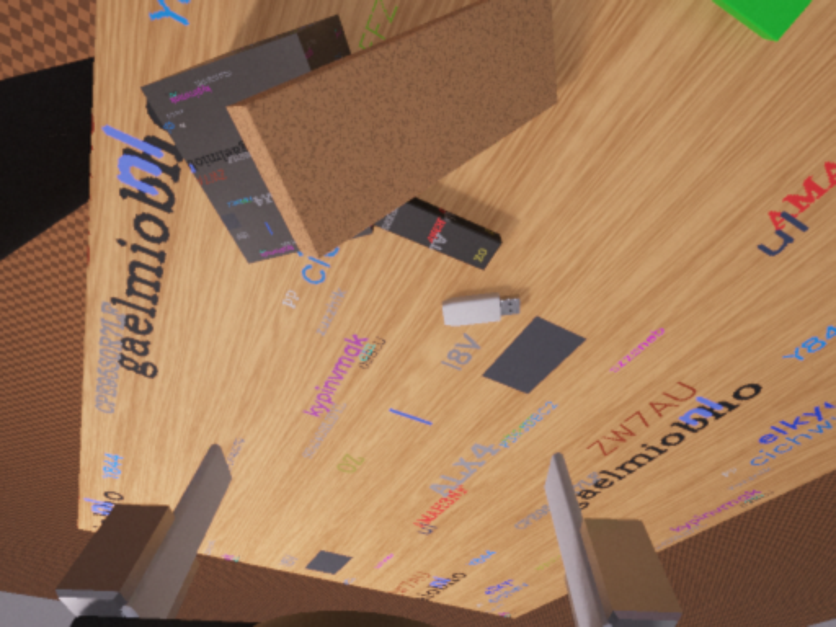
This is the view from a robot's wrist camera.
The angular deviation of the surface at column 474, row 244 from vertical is 89°.
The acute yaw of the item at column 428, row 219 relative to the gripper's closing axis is 25°.
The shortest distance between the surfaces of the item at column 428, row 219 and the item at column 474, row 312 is 22 mm.
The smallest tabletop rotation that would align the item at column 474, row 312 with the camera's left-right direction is 10°.
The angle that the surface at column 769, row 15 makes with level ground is 0°.
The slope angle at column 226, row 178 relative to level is 0°.
